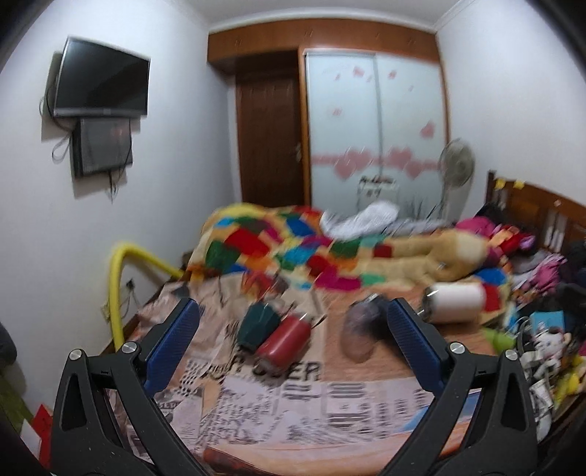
- Range to the red flask seen at (284,341), in centimeters?
= 35.2
- What distance is the dark green cup seen at (258,322) from the camera at, in centimeters?
= 38.3
- whether the spot at pixel (336,140) is farther from the viewer than the yellow pipe seen at (115,285)
= yes
- How far are the dark green cup seen at (258,322) and the spot at pixel (153,103) from each other, in centimeters?
= 167.5
- Straight-line distance, the spot at pixel (228,358) to the yellow pipe seen at (115,285), in centimeters?
= 100.2
